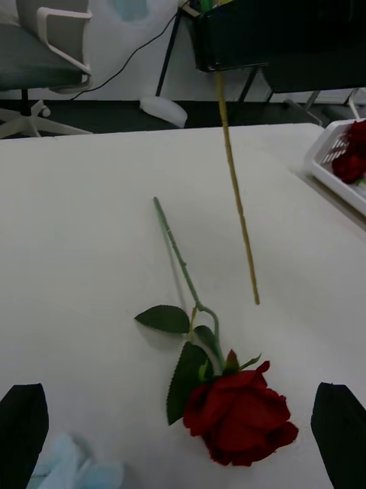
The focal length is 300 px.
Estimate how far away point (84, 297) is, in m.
0.311
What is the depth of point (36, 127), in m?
1.514
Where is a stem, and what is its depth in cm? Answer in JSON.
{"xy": [159, 209], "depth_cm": 43.8}
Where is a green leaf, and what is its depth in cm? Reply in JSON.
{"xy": [162, 318], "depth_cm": 30.7}
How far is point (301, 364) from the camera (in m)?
0.343
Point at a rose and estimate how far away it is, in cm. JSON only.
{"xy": [240, 418], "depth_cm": 21.5}
